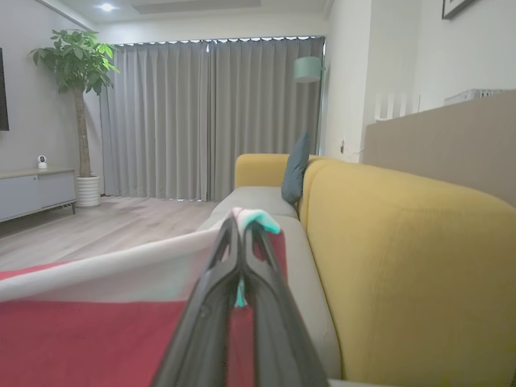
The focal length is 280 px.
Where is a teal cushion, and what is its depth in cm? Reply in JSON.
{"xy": [296, 167], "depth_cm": 183.9}
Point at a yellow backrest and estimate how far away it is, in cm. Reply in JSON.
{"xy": [426, 253], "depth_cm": 48.3}
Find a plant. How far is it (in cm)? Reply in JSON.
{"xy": [76, 58], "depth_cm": 293.4}
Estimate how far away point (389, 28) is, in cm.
158.1
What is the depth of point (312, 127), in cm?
360.0
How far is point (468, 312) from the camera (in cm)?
48.2
